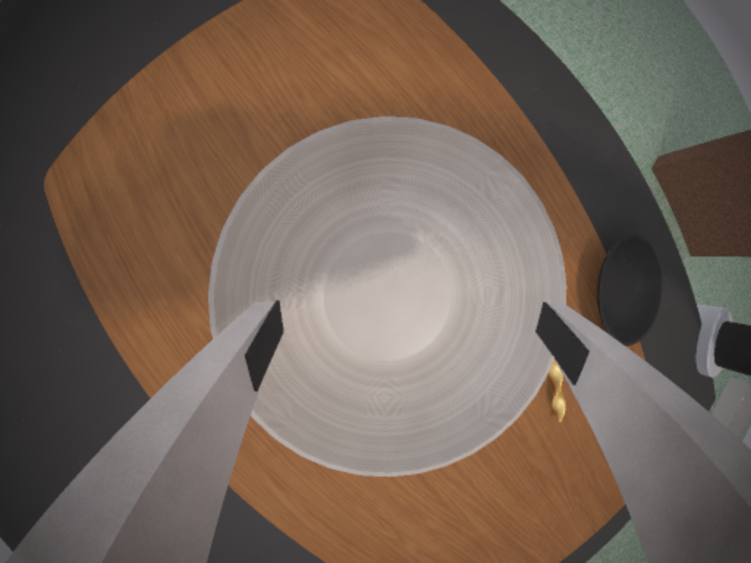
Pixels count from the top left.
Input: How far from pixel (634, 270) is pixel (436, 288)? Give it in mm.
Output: 190 mm
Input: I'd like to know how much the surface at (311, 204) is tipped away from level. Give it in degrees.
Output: 47°
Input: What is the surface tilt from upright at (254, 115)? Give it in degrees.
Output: 90°
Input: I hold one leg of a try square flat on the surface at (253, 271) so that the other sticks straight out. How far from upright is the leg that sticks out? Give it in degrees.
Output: 54°
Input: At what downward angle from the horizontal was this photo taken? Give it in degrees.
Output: 83°
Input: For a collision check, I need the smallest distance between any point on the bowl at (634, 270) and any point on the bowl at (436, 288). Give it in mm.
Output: 69 mm
